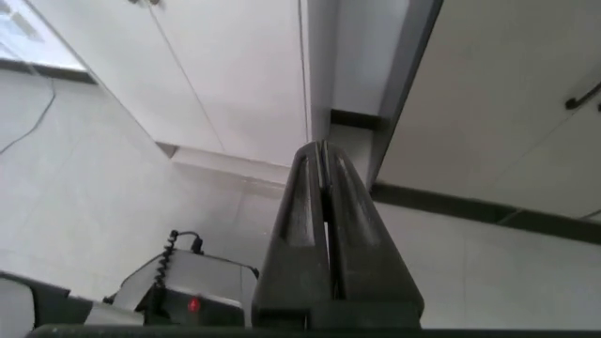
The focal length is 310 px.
Question: Say the depth of the surface at (72, 34). (in cm) Round it. Just the number.
Answer: 69

Question: what is distance of the surface at (119, 30) to the camera
(in cm) Round it. Just the number.
Answer: 65

Question: Estimate depth: the surface at (171, 25). (in cm) Round it. Just the number.
Answer: 60

Question: How far back from the lens is the surface at (156, 58) (cm)? Round it. Just the number.
Answer: 72

Question: Could you tell me how far apart the surface at (119, 30) and the surface at (156, 58) really are (cm)? Round it. Just the number.
Answer: 9

Question: Guess how far the surface at (141, 51) is from the lens. (in cm) Round it. Just the number.
Answer: 70

